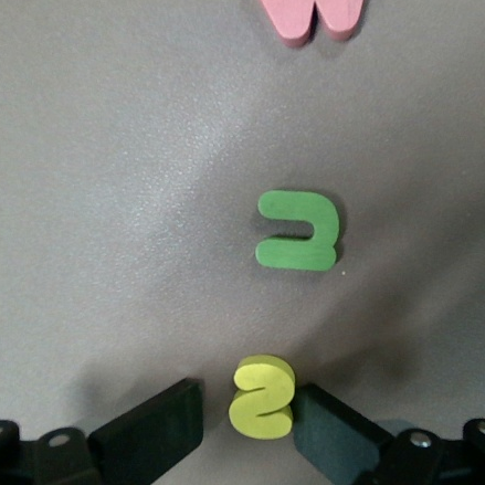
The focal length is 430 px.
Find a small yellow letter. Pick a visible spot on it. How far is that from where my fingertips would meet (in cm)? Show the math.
Where the fingertips would meet: at (249, 386), depth: about 16.4 cm
Small yellow letter: at (259, 410), depth: about 13.2 cm
Ahead = object depth - fingertip depth = 13.2 - 16.4 = -3.2 cm
Right of the fingertips: about 0.5 cm
Down from the fingertips: about -0.5 cm
Distance = sqrt(ahead^2 + right^2 + down^2) = sqrt((-3.2)^2 + 0.5^2 + (-0.5)^2) = 3.3 cm
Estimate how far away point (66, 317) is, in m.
0.140
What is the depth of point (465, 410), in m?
0.135
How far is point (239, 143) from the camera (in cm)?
13.2
